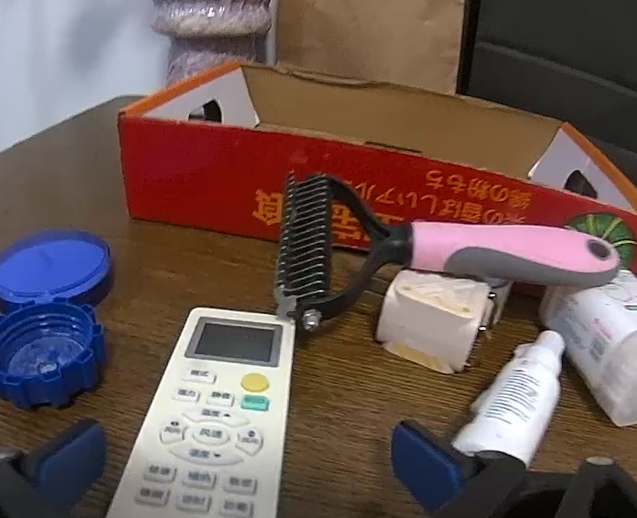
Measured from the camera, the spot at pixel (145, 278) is 25.4 centimetres away.
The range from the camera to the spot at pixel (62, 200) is 32.8 centimetres.
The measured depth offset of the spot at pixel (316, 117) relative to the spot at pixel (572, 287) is 25.4 centimetres.
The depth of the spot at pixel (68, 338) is 19.2 centimetres.
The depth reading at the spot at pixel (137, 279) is 25.4 centimetres.
